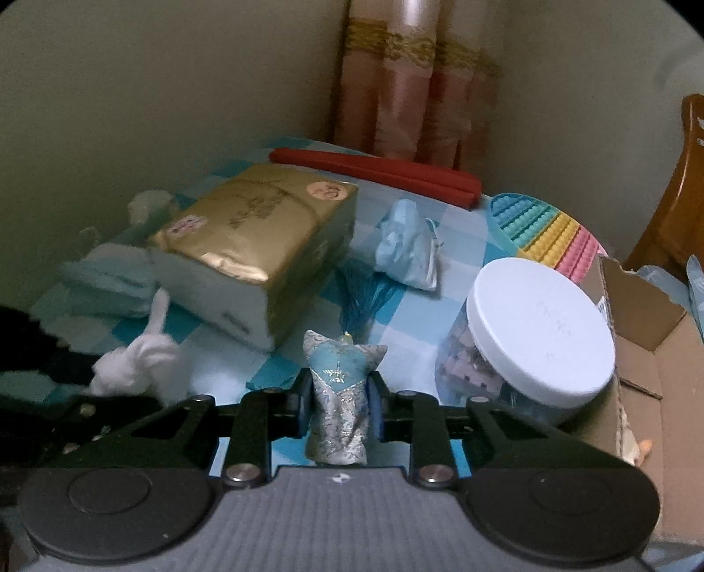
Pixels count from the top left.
1. For pixel [301, 240] and pixel [190, 131], whose distance to the camera is larger?
pixel [190, 131]
2. Which is closer: pixel [297, 330], pixel [589, 328]?
pixel [589, 328]
3. distance from camera to pixel [205, 339] (meters)? Roughly is fine.
0.20 metres
4. Tell me the distance from the viewpoint to pixel [504, 217]. Measure in meters. Roughly is fine.
0.35 metres
5. What's the depth of pixel [506, 190] in this frame (meters)? Roughly is fine.
0.96 metres
